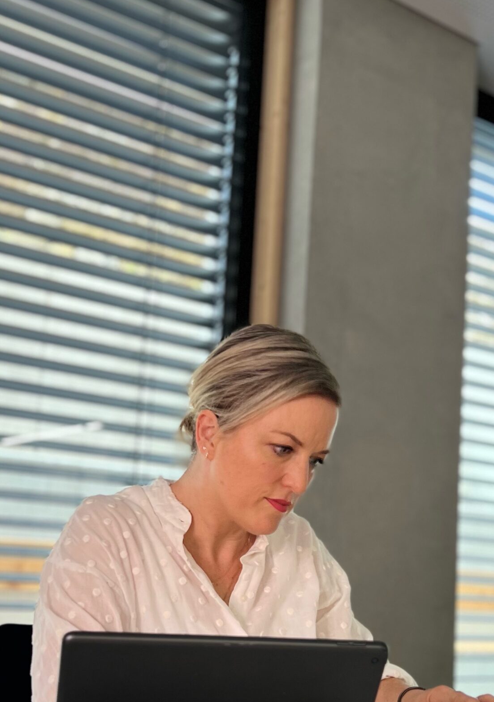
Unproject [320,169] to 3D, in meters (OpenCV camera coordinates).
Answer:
(0.21, -0.51, 2.89)

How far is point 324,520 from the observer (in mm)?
2706

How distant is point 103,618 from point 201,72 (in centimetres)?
200

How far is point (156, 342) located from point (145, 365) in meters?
0.08

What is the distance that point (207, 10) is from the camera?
303 centimetres

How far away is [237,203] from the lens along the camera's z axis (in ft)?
9.79

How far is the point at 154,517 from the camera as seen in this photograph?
163 cm

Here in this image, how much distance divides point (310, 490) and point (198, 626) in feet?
3.93

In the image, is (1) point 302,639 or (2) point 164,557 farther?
(2) point 164,557

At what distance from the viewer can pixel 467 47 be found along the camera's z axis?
3.30 m

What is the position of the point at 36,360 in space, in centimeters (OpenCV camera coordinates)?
(-52, 3, 251)

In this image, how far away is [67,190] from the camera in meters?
2.63

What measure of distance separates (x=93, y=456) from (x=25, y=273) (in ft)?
1.60

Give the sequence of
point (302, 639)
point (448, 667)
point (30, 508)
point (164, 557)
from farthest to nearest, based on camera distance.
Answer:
1. point (448, 667)
2. point (30, 508)
3. point (164, 557)
4. point (302, 639)

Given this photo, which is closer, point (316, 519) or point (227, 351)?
point (227, 351)

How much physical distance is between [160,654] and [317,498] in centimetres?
193

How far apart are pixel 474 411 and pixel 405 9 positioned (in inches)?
52.0

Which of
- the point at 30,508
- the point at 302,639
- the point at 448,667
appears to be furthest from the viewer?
the point at 448,667

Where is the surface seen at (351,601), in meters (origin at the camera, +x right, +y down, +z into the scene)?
(0.28, 0.68, 2.68)

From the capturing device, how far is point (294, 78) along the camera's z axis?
3.02m

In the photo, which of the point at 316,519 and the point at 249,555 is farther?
the point at 316,519

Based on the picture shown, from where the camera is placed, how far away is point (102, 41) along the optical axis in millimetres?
2761

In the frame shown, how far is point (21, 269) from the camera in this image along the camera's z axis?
252cm
